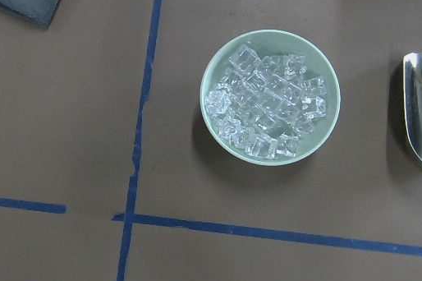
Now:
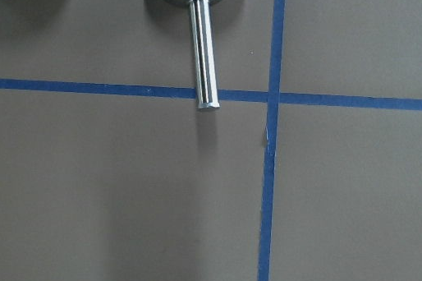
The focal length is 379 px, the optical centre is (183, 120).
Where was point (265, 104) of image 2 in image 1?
out of view
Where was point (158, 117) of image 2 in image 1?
[404, 273]
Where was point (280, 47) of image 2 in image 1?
out of view
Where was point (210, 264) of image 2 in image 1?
out of view
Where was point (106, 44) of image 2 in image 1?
[351, 201]
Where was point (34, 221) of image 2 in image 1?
out of view
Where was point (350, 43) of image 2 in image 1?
out of view
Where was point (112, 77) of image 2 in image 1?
[358, 232]
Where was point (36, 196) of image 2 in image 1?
out of view
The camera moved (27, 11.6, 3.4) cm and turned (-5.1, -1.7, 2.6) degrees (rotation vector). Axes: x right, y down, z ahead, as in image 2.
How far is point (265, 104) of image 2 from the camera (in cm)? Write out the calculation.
Same point in image 1: out of view, so can't triangulate
Depth by eye ≈ 35.3 cm
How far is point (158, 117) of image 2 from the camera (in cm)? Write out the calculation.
Same point in image 1: (404, 273)
Lens distortion: small
With the camera's turn undone = (404, 273) rotated by (5.1, 1.7, -2.6) degrees = (418, 227)
Disparity in x = 418 − 158 = 260 px
Pixels from centre = 418 − 183 = 235 px
Depth = (focal length × move right − pixels from centre × move ahead) ÷ disparity = (379 × 27 − 235 × 3.4) ÷ 260 = (10233 − 799) ÷ 260 = 9434 ÷ 260 = 36.3 cm
